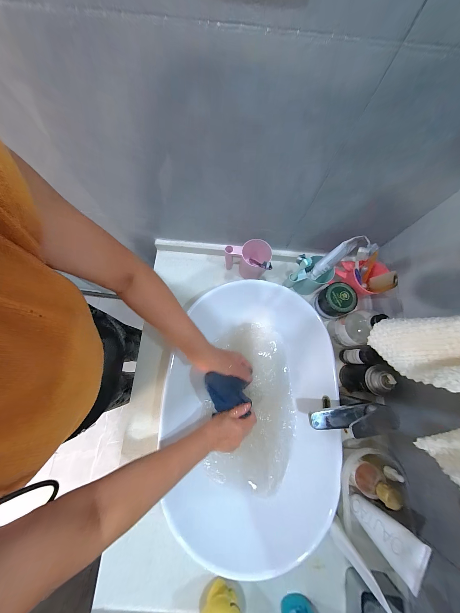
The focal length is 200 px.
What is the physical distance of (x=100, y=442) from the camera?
3.583 ft

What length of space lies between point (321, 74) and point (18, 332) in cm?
42.2

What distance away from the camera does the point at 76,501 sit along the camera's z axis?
0.849 feet

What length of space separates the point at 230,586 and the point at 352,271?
72.5 centimetres

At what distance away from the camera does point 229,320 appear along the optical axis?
0.547m

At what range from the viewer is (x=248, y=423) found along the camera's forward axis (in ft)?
1.466

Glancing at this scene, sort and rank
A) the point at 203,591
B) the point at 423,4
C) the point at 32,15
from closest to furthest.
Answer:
1. the point at 423,4
2. the point at 32,15
3. the point at 203,591

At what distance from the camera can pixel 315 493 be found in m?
0.446

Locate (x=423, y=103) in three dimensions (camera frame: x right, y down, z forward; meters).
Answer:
(0.236, -0.247, 0.248)

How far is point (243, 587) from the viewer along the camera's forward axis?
41.9 cm

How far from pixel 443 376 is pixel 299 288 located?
371 mm

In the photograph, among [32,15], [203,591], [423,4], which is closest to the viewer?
[423,4]

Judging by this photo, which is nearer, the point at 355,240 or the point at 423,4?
the point at 423,4

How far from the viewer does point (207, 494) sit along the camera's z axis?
45.9 centimetres

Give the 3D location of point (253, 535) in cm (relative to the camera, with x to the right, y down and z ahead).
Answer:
(4.7, 46.5, 41.4)

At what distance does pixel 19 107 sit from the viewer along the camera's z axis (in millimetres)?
283

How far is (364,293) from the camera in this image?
21.90 inches

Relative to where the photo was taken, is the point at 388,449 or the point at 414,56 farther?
the point at 388,449

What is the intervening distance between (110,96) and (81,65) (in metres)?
0.034

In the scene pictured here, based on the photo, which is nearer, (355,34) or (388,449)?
(355,34)

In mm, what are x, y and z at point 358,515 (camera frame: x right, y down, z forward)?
(247, 403, 394)

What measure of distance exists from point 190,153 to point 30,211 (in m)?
0.258

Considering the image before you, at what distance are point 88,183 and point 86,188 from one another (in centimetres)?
1.5
